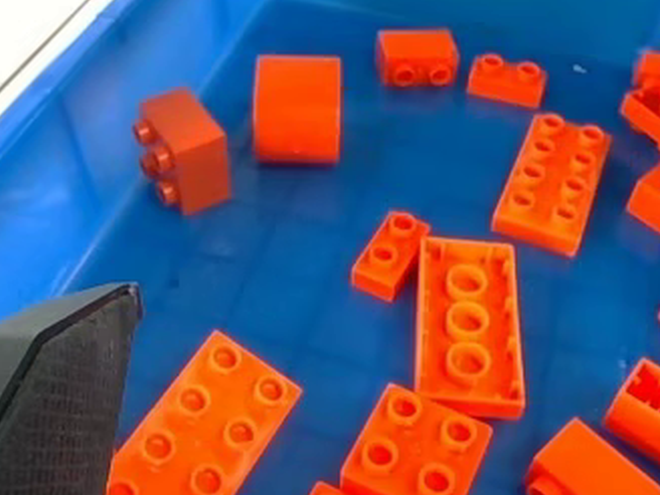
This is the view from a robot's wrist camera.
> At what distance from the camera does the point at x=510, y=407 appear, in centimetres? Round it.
Its depth is about 21 centimetres.
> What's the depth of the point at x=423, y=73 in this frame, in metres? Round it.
I'd say 0.32 metres.
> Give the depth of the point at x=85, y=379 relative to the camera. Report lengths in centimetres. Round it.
8 centimetres from the camera.
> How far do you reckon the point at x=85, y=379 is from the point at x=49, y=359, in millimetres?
9 millimetres or so.
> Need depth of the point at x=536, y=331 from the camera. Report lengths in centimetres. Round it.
That's 24 centimetres.
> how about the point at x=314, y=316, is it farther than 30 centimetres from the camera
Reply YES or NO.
NO
